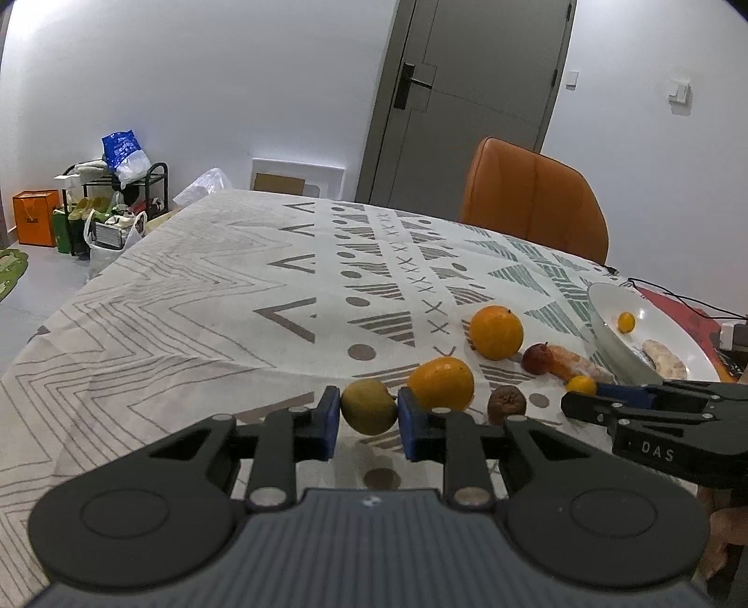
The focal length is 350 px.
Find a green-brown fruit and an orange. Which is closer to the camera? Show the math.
Green-brown fruit: pixel (367, 404), depth ≈ 13.6 cm
Orange: pixel (442, 383), depth ≈ 17.7 cm
Depths: 13.6 < 17.7
Answer: green-brown fruit
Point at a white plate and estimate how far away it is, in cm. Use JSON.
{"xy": [608, 300], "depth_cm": 34.4}
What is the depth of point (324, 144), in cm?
150.5
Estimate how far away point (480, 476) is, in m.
0.066
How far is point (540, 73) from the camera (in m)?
1.307
